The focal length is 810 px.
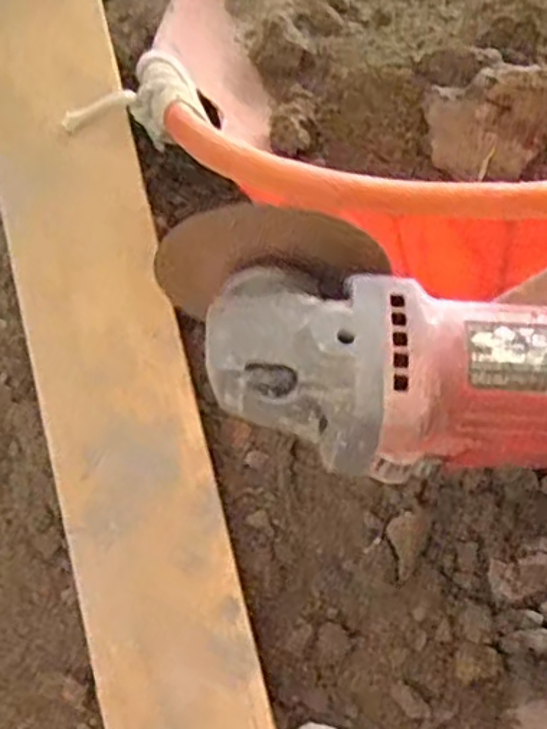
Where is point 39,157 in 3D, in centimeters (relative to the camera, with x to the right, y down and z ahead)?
(-14.1, -12.5, 52.1)

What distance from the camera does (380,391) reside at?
0.273 metres

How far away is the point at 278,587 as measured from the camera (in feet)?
1.478

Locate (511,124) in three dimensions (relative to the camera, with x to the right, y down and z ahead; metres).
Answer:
(0.142, -0.142, 0.479)

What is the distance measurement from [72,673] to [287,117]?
37.9 centimetres

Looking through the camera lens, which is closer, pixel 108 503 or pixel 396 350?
pixel 396 350

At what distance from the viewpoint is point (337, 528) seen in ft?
1.492

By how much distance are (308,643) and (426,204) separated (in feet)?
0.811

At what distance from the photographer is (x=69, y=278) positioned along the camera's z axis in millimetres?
492

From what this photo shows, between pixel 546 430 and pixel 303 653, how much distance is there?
0.747 feet

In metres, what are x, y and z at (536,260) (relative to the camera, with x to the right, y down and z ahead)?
(0.137, -0.053, 0.413)

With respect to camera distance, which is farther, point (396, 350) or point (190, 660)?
point (190, 660)

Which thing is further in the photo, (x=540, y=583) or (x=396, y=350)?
(x=540, y=583)

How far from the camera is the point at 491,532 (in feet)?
1.443

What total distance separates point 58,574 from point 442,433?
0.926 feet

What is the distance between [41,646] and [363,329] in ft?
0.984

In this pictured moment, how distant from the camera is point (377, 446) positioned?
0.923ft

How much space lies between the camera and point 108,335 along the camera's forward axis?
47.5cm

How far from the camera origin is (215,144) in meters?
0.430

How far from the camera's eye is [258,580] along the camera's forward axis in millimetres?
451

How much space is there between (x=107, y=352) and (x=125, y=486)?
0.077 meters
